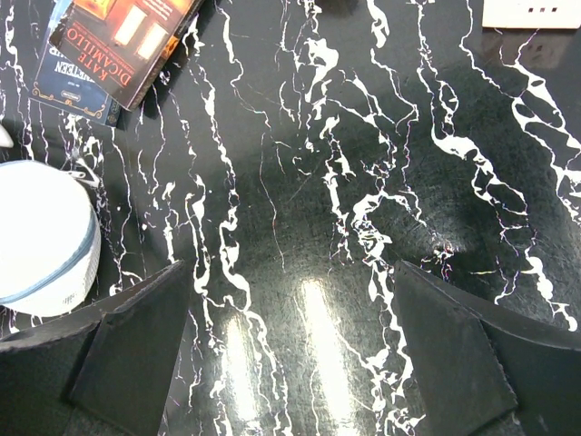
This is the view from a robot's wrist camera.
Query: In the approach direction, what's the distance between the fingertips and the grey-blue zip tape, in cm? Use a full sentence.
Result: The approach-axis offset between the TCP and the grey-blue zip tape is 13.7 centimetres.
Query: how far forward must the claw go to be level with the laundry bag at (49, 224)
(in cm) Use a full sentence.
Result: In the pointing direction, the distance still to close between the jaws and the laundry bag at (49, 224) is 15.5 centimetres.
Query: How far is the grey-blue zip tape displaced sideways from the gripper fingers, in cm? Use a full sentence.
Result: The TCP must translate sideways to align with the grey-blue zip tape, by 22.0 centimetres to the left.
